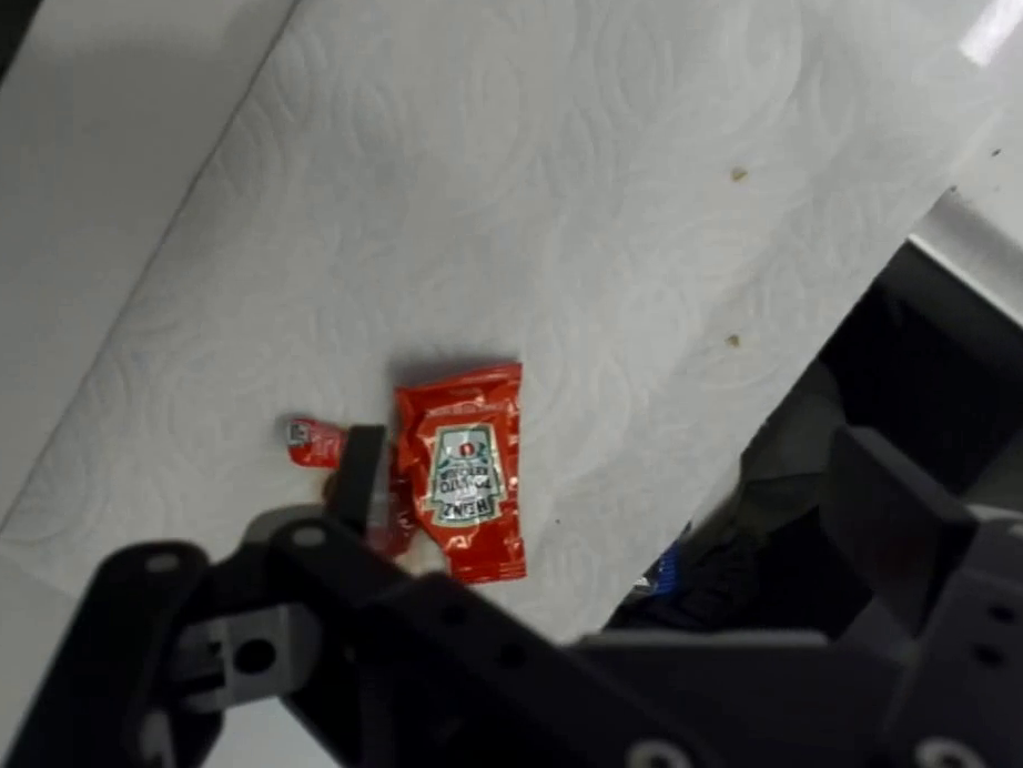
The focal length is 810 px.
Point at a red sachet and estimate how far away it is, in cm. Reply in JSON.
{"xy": [458, 442], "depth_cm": 24.8}
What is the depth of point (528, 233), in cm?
23.6
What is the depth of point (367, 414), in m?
0.25
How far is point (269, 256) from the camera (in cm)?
23.4
